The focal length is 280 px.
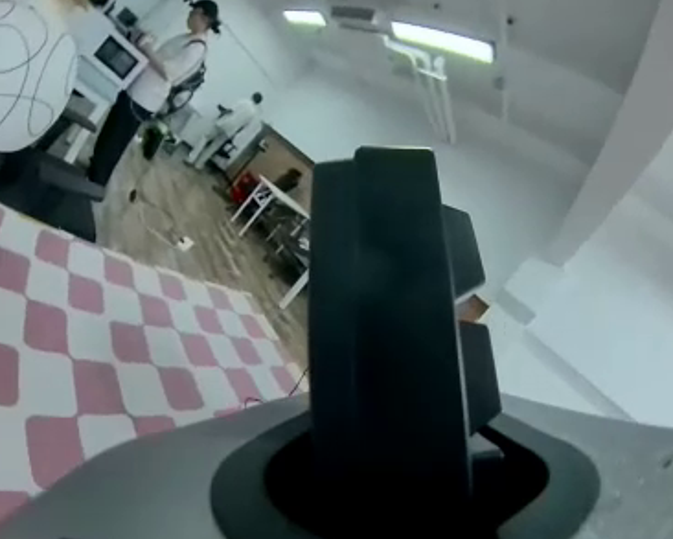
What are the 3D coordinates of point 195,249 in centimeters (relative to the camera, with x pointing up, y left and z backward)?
(17.6, 135.8, -265.3)

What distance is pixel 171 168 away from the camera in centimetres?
387.2

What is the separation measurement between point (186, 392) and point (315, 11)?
470.0cm

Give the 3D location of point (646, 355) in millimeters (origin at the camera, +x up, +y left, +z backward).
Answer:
(-948, -2869, -1603)

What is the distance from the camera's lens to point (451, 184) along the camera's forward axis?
10.342ft

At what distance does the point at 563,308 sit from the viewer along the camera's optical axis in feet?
7.049

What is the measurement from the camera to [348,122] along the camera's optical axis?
422.5 cm

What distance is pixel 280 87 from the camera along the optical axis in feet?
17.670

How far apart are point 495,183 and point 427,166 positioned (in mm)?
3506

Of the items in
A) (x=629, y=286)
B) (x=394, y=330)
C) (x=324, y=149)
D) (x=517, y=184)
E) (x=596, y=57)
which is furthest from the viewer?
(x=324, y=149)

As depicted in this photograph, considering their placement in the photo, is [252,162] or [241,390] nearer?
[241,390]

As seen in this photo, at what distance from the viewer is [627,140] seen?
690mm

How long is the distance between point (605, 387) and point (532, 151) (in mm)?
2782

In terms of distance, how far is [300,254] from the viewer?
379.6 cm

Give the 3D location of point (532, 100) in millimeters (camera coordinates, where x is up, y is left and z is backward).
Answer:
(1771, -1961, -2097)

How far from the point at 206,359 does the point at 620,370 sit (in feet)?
10.611

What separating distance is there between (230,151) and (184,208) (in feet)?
9.790

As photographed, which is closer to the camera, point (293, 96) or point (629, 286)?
point (629, 286)

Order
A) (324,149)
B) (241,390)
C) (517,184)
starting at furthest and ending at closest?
(324,149)
(517,184)
(241,390)

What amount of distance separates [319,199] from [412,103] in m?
4.555

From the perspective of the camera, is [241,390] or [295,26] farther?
[295,26]

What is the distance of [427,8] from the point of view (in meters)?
2.239

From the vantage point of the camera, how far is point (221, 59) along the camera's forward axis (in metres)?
4.478
